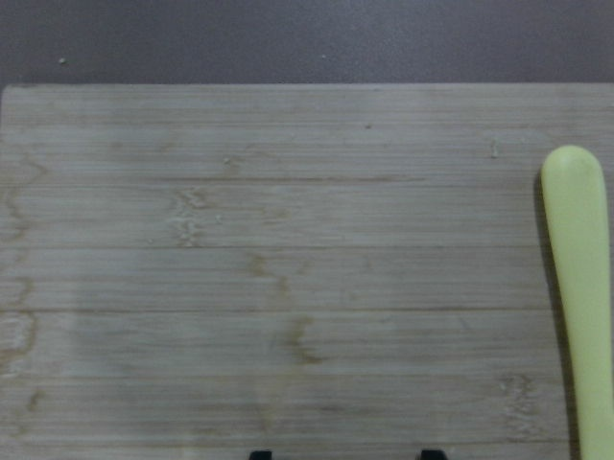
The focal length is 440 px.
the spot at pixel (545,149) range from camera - 6.8 in
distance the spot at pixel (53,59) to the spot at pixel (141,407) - 5.6 in
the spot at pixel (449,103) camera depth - 6.9 in
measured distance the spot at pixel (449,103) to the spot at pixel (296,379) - 4.7 in
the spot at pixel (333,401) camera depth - 6.2 in
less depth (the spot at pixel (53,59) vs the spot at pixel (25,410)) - The spot at pixel (25,410)
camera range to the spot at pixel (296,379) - 6.3 in
